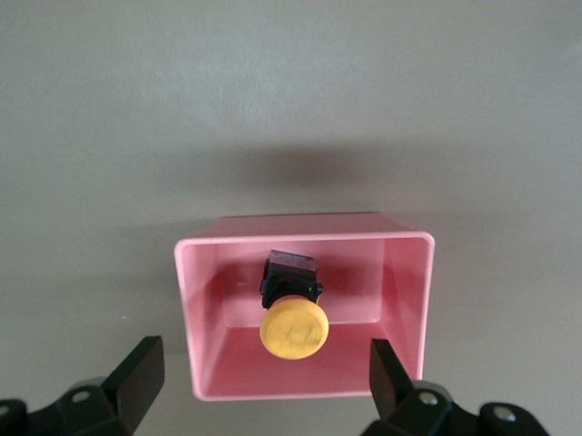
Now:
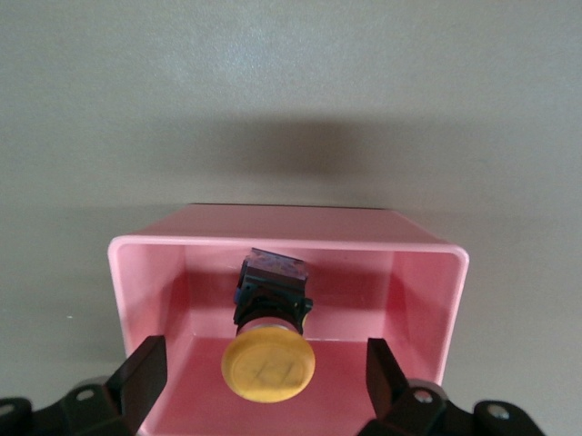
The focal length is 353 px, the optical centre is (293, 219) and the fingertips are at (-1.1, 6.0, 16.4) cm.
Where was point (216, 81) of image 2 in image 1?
[239, 122]
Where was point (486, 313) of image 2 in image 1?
[463, 294]
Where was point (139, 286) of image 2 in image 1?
[193, 280]
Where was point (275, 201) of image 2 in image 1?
[288, 211]
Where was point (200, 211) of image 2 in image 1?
[231, 221]
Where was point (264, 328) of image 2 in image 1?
[290, 299]
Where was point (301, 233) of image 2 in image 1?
[311, 231]
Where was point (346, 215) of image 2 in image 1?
[343, 218]
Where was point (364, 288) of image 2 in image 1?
[362, 278]
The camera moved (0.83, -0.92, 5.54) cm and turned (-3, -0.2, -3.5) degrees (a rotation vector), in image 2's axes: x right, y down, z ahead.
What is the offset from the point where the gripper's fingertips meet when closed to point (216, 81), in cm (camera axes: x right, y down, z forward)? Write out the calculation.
Same point in image 1: (239, 122)
Lens distortion: small
Without the rotation = (239, 122) rotated by (3, 0.2, 3.5) degrees = (246, 99)
Disparity in x = 246 − 216 = 30 px
Pixels from centre = 246 − 293 = -47 px
Depth = (focal length × move right − pixels from centre × move ahead) / disparity = (353 × 0.83 − (-47) × 5.54) / 30 = (292.99 − (-260.38)) / 30 = 553.37 / 30 = 18.4 cm
Right of the camera = (x − centre x) × depth / focal length = (216 − 293) × 18.4 / 353 = -4.0 cm
Down from the camera = (y − centre y) × depth / focal length = (81 − 219) × 18.4 / 353 = -7.2 cm
Offset = (right, down, depth) − fingertips = (-4.0, -7.2, 18.4) − (-1.1, 6.0, 16.4) = (-2.9, -13.2, 2.0) cm
Between the fingers? no
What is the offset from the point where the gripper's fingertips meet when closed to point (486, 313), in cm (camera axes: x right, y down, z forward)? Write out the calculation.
Same point in image 1: (463, 294)
Lens distortion: small
Without the rotation = (463, 294) rotated by (3, 0.2, 3.5) degrees = (458, 285)
Disparity in x = 458 − 486 = -28 px
Pixels from centre = 458 − 293 = 165 px
Depth = (focal length × move right − pixels from centre × move ahead) / disparity = (353 × 0.83 − 165 × 5.54) / (-28) = (292.99 − 914.1) / (-28) = -621.11 / (-28) = 22.2 cm
Right of the camera ≈ 12.3 cm
Down from the camera ≈ 6.0 cm
Offset = (right, down, depth) − fingertips = (12.3, 6.0, 22.2) − (-1.1, 6.0, 16.4) = (13.4, 0.0, 5.8) cm
Between the fingers? no
